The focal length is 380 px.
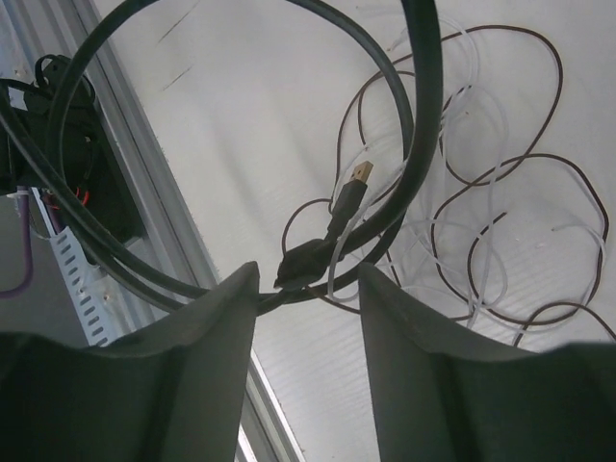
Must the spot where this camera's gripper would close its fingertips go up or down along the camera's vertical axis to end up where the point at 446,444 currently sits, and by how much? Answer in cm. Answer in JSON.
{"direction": "down", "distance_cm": 1.8}

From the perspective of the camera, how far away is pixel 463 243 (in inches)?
9.24

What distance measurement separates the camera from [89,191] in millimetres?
344

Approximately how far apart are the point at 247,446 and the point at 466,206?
243 millimetres

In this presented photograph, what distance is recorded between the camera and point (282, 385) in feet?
0.931

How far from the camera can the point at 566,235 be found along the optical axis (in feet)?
0.703

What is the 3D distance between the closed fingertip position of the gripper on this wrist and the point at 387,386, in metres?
0.061

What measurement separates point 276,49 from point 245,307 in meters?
0.227

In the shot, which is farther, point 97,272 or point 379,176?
point 97,272

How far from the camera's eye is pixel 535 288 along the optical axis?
0.220 metres

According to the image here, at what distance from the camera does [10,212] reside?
0.399 m

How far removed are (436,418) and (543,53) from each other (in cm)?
23.8

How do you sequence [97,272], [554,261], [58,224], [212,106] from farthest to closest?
[58,224]
[97,272]
[212,106]
[554,261]

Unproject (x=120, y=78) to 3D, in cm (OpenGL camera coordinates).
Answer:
(-17.3, 14.5, -34.3)

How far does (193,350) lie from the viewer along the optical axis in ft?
0.240

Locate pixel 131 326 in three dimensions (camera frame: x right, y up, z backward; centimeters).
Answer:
(-16.0, -8.2, -33.5)

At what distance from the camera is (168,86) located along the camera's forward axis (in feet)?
1.054

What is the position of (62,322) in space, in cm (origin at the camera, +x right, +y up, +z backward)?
(-24.8, -8.7, -37.3)

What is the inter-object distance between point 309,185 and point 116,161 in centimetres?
19.2

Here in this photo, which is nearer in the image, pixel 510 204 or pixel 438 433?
pixel 438 433

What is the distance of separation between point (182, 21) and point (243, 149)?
0.128 metres

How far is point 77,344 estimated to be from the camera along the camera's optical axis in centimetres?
36.4

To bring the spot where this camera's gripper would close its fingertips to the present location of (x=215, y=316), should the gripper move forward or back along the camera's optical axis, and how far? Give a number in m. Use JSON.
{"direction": "back", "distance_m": 0.056}

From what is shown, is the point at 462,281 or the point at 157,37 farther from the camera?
the point at 157,37

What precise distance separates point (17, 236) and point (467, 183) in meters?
0.442

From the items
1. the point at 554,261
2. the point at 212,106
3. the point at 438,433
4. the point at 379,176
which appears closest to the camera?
the point at 438,433

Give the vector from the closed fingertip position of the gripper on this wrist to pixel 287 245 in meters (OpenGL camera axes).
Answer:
(-0.015, 0.010, -0.131)
